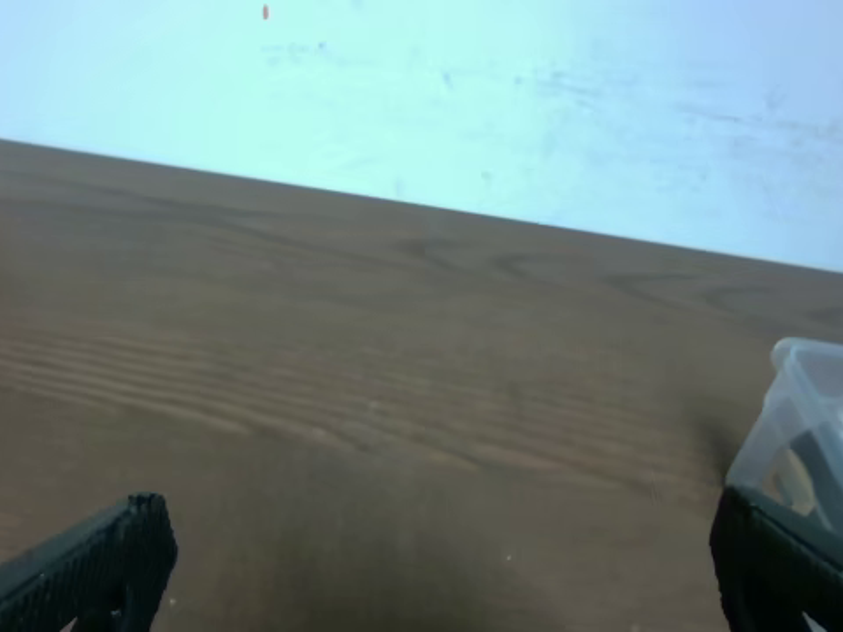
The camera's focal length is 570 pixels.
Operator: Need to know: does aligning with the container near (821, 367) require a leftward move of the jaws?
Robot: no
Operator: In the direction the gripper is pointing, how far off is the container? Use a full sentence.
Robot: Ignoring sideways offset, the container is ahead of the fingertips along the approach axis by 19.6 cm.
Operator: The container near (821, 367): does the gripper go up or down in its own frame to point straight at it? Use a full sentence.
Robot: In the end effector's frame, pointing straight at the container near (821, 367) requires the gripper to move down.
